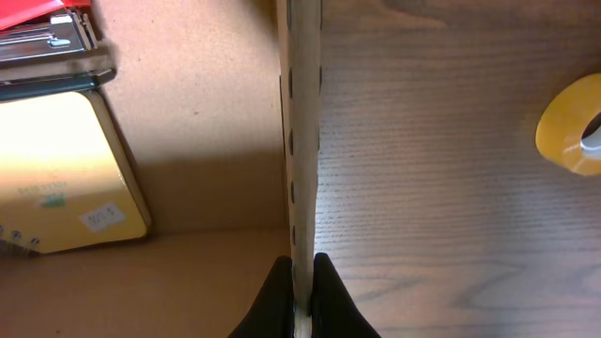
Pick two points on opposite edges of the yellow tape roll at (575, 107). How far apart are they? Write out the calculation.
Real size ≈ 4.6 cm
Opposite edges: (568, 87), (568, 168)
Apparent size = 168 - 87 = 81 px
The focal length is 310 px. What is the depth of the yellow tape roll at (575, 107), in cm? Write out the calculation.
Distance from the camera = focal length * real size / apparent size = 310 * 4.6 / 81 = 17.6 cm
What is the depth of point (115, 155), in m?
0.156
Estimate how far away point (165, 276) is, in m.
0.170
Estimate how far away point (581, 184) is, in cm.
20.8
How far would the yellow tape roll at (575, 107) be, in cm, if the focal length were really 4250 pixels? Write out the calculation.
Distance from the camera = focal length * real size / apparent size = 4250 * 4.6 / 81 = 241.4 cm
